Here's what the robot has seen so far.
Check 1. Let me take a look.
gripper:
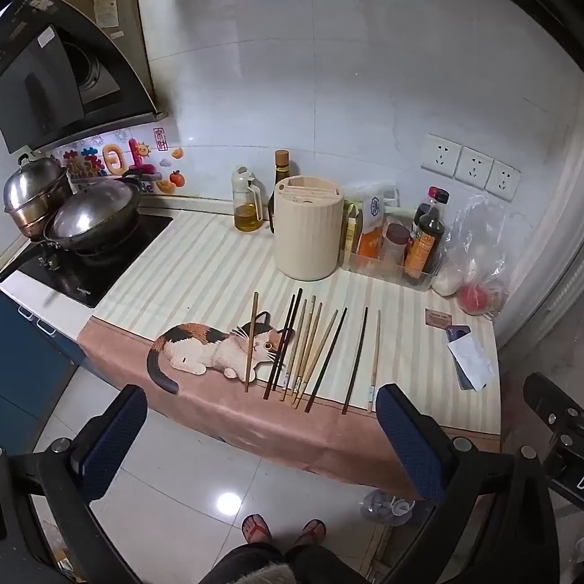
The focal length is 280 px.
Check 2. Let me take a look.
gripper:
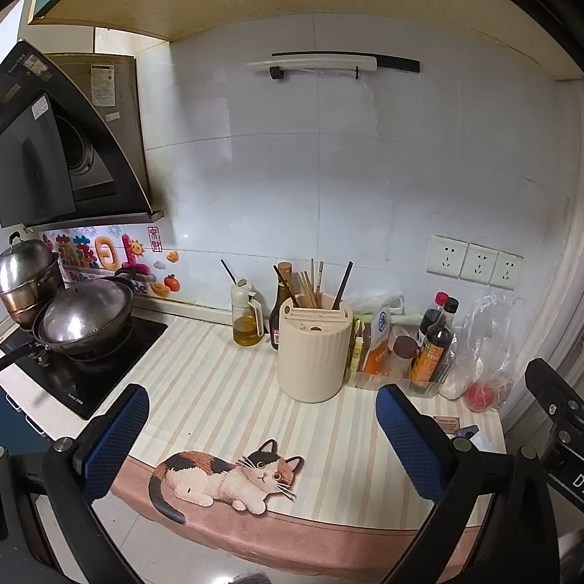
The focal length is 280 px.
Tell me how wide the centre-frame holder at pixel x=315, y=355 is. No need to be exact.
around 137 millimeters
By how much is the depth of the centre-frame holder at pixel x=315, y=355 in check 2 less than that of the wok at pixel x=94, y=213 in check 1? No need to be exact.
132 millimeters
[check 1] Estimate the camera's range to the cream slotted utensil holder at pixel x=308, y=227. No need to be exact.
around 505 millimeters
